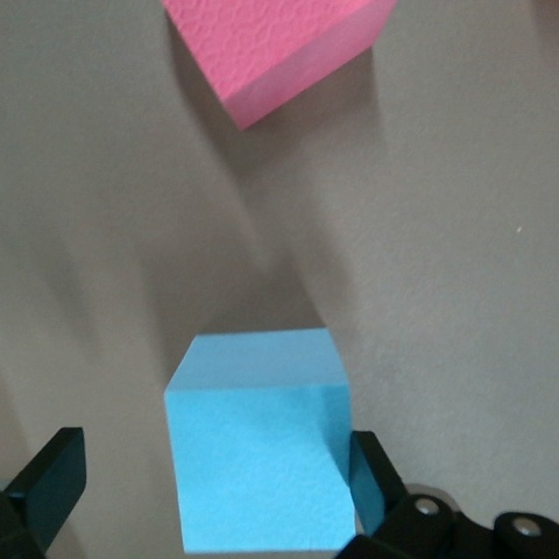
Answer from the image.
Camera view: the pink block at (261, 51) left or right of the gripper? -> right
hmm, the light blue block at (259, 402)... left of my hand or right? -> right
